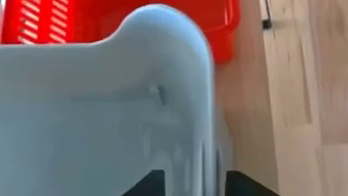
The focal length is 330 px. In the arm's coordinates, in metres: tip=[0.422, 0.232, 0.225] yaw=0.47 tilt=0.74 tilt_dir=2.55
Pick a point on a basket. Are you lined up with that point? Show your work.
Basket: at (36, 148)
Spot straight below the gripper: (201, 187)
Offset right in the image ≈ -0.098 m
Offset up in the image ≈ 0.026 m
Image right, in the arm's axes = (cos(yaw), sin(yaw)) = (cos(0.47), sin(0.47)) = (0.892, 0.453)
Image up, in the arm's axes = (-sin(yaw), cos(yaw)) = (-0.453, 0.892)
Move = offset right × image right + offset up × image up = -0.098 × (0.892, 0.453) + 0.026 × (-0.453, 0.892) = (-0.099, -0.021) m
Target = tip + move = (0.422, 0.232) + (-0.099, -0.021) = (0.323, 0.211) m
Distance to move = √((-0.099)² + (-0.021)²) = 0.101 m
Lined up (within 0.02 m)? 0.101 ≥ 0.02, so no
